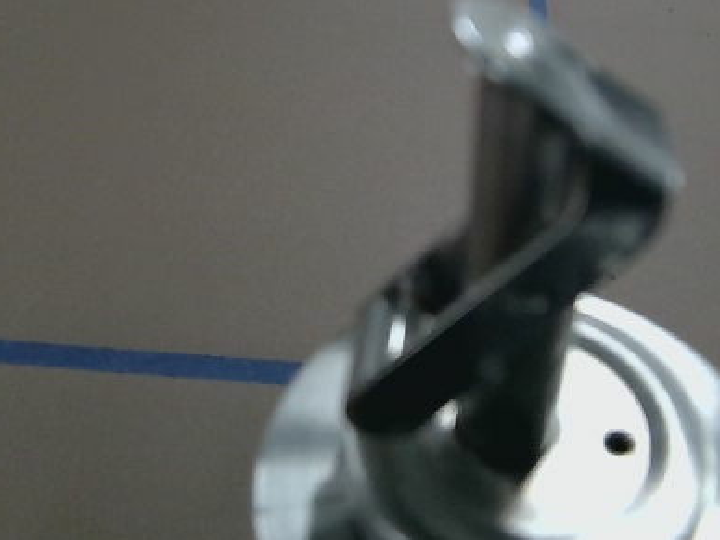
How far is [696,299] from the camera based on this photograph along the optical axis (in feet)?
1.08

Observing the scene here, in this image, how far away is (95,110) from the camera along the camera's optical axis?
40.3 cm

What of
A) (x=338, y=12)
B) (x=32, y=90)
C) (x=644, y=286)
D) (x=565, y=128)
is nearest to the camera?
(x=565, y=128)

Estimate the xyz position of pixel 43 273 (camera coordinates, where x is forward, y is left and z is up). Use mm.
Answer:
(334, 121, -1)

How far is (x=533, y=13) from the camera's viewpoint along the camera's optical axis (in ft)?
1.53

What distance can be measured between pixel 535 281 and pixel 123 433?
0.652 ft

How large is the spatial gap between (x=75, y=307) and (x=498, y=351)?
0.23 metres

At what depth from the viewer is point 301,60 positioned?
433mm

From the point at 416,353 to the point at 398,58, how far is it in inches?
12.72

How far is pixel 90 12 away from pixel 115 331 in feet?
0.72

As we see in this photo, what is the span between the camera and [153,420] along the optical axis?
29.2cm

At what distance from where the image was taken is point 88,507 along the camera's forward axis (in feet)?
0.89

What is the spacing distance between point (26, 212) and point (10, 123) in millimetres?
62

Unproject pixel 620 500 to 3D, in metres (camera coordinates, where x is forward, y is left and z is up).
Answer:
(0.148, -0.045, -0.040)

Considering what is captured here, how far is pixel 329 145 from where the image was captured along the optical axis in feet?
1.27

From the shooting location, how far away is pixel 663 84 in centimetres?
42.5

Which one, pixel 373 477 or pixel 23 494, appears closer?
pixel 373 477

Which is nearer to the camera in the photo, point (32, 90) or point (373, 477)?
point (373, 477)

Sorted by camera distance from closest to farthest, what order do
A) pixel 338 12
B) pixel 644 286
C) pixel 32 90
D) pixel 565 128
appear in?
pixel 565 128, pixel 644 286, pixel 32 90, pixel 338 12

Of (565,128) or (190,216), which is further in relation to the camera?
(190,216)

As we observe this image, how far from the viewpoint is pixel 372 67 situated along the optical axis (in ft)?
1.41

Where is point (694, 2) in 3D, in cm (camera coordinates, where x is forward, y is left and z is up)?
(48.0, -19.3, 15.4)

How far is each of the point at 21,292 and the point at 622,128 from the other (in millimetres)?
266
